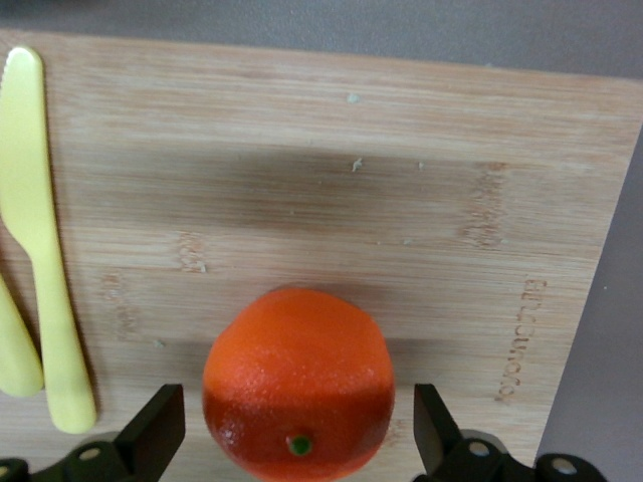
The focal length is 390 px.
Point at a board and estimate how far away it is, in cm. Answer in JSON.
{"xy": [402, 201], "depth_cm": 15.9}
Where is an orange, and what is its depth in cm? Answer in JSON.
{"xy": [298, 382], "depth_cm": 12.8}
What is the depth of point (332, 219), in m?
0.161
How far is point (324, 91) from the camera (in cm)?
14.6
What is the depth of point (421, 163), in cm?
15.4
